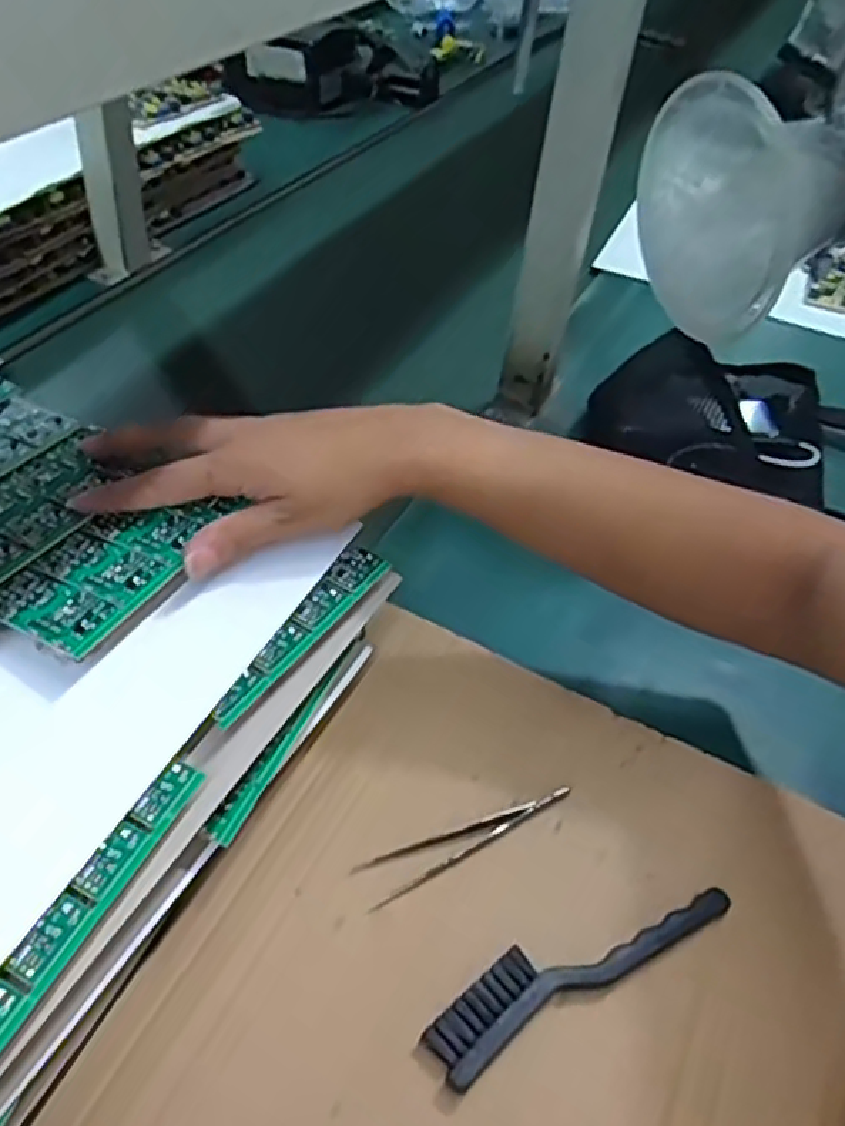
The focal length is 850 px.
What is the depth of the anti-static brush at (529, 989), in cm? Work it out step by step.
Opposite edges: (445, 1076), (723, 890)
Actual span parallel to the image plane: about 16.3 cm
Span in pixels = sqrt((723 - 445)^2 + (1076 - 890)^2) = 334 px
Distance = focal length * actual span / span in pixels = 850 * 16.3 / 334 = 41.5 cm
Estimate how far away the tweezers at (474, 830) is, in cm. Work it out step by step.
Opposite edges: (369, 911), (570, 788)
Actual span parallel to the image plane: about 12.5 cm
Span in pixels = sqrt((570 - 369)^2 + (911 - 788)^2) = 236 px
Distance = focal length * actual span / span in pixels = 850 * 12.5 / 236 = 45.0 cm
